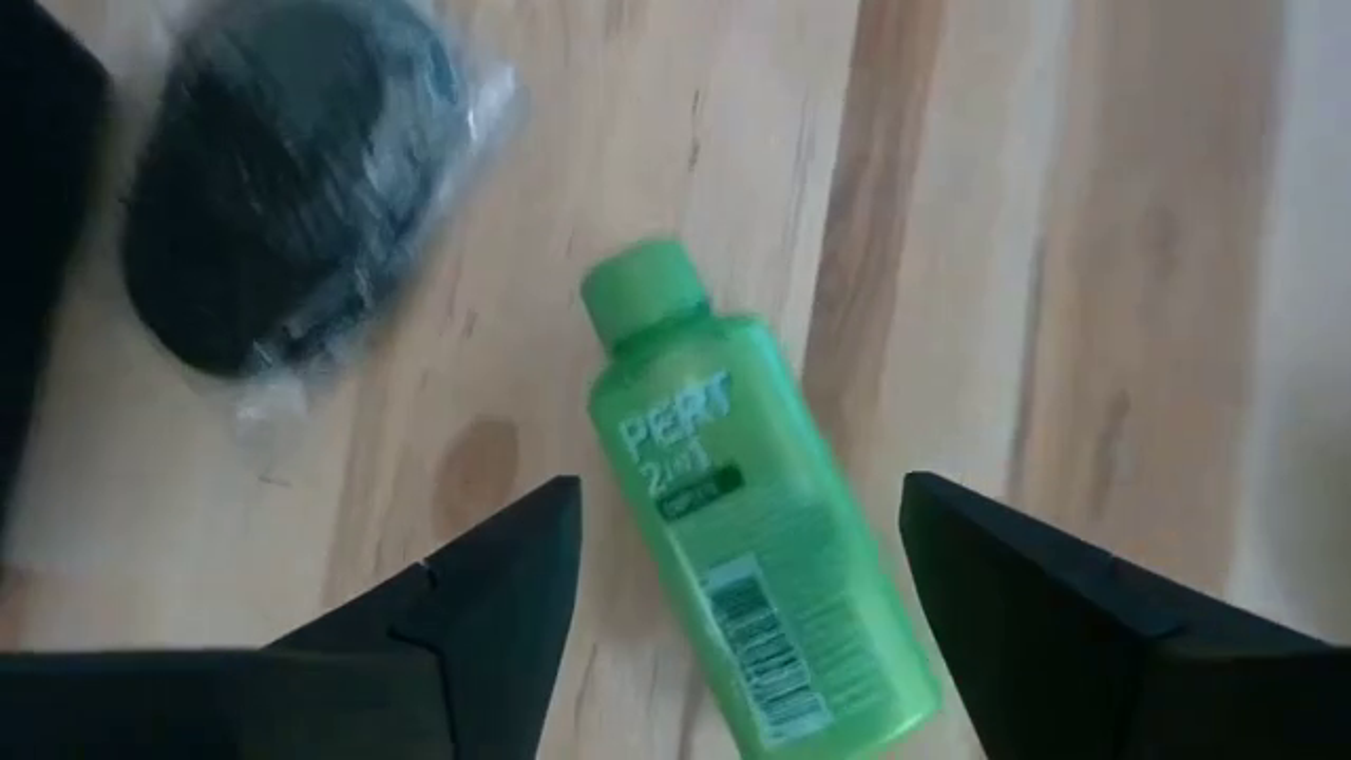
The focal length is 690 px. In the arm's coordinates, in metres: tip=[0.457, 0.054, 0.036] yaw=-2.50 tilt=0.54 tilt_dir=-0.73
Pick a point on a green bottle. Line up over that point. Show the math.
Green bottle: pixel (739, 495)
Going straight down, the gripper lands at: (756, 495)
Gap right in the picture ≈ -0.003 m
Gap up in the picture ≈ 0.000 m
Picture right, in the arm's axes = (cos(yaw), sin(yaw)) = (cos(-2.50), sin(-2.50)) = (-0.801, -0.598)
Picture up, in the arm's axes = (-sin(yaw), cos(yaw)) = (0.598, -0.801)
Move = gap right × picture right + gap up × picture up = -0.003 × (-0.801, -0.598) + 0.000 × (0.598, -0.801) = (0.002, 0.002) m
Goal = tip + move = (0.457, 0.054) + (0.002, 0.002) = (0.459, 0.056) m
Length of the move = √(0.002² + 0.002²) = 0.003 m
Lined up before moving (within 0.02 m)? 0.003 < 0.02, so yes
